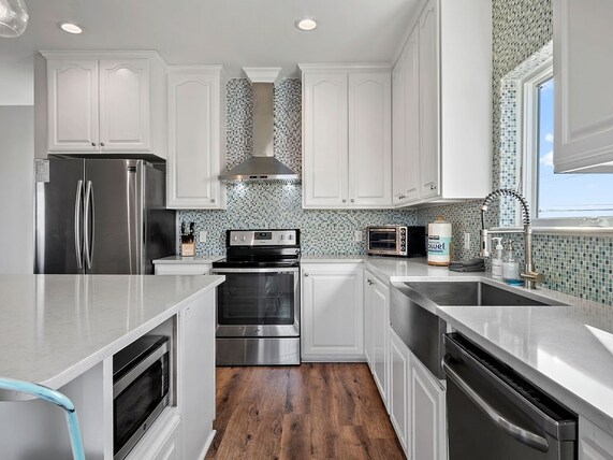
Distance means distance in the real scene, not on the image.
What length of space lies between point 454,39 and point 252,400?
2.51 m

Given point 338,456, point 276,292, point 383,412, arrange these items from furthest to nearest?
point 276,292 → point 383,412 → point 338,456

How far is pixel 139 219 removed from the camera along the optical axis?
9.30ft

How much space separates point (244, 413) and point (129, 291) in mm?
1200

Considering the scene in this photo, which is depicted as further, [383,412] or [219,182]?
[219,182]

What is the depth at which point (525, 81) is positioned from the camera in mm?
1876

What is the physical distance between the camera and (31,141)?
397cm

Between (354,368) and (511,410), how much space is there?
7.34 ft

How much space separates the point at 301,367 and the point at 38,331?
2.29 meters

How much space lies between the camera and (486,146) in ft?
6.65

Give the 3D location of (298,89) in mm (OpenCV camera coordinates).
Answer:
(-73, -1361, 3469)

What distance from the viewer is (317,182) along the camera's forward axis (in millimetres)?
3164

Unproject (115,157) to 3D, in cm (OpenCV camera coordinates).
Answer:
(-169, -64, 317)

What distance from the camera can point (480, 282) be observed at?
69.9 inches

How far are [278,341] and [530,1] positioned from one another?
2.65 metres

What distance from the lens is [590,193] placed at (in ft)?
4.81

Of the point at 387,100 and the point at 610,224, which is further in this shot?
the point at 387,100

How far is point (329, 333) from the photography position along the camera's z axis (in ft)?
9.58

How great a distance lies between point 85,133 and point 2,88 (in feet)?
5.15

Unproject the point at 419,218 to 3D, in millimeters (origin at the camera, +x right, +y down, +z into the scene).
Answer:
(1076, -107, 3401)

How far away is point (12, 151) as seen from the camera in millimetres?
3882

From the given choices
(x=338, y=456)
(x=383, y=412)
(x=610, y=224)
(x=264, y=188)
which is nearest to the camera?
(x=610, y=224)

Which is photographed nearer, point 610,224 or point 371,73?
point 610,224
